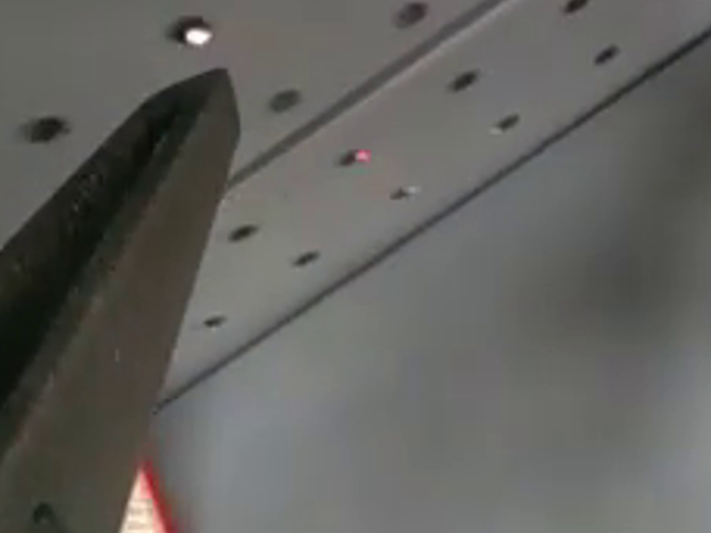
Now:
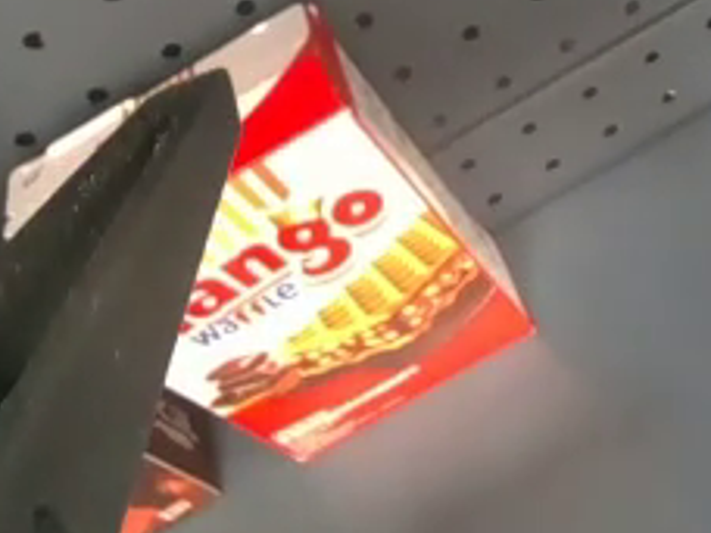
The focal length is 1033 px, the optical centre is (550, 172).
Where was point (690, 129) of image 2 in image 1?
[454, 225]
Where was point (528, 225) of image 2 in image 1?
[192, 407]
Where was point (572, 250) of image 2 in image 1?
[264, 463]
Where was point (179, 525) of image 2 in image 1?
out of view
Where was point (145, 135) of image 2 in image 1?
on the gripper
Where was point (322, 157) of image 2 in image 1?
out of view
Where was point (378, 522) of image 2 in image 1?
out of view
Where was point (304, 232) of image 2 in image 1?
out of view
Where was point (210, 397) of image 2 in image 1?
out of view
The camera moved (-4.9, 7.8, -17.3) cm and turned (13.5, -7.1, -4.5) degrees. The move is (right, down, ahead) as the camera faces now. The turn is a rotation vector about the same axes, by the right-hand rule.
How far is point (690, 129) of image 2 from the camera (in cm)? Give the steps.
In image 1: (454, 225)
Lens distortion: small
With the camera's turn undone = (454, 225) rotated by (-13.5, 7.1, 4.5) degrees = (568, 473)
Disparity in y = 473 − 129 = 344 px
Pixels from centre = 473 − 172 = 301 px
Depth = (focal length × move down − pixels from centre × move ahead) / disparity = (1033 × 7.8 − 301 × (-17.3)) / 344 = (8057.4 − (-5207.3)) / 344 = 13264.7 / 344 = 38.6 cm
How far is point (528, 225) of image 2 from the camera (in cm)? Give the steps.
In image 1: (192, 407)
Lens distortion: small
With the camera's turn undone = (192, 407) rotated by (-13.5, 7.1, 4.5) degrees = (280, 642)
Disparity in y = 642 − 225 = 417 px
Pixels from centre = 642 − 172 = 470 px
Depth = (focal length × move down − pixels from centre × move ahead) / disparity = (1033 × 7.8 − 470 × (-17.3)) / 417 = (8057.4 − (-8131)) / 417 = 16188.4 / 417 = 38.8 cm
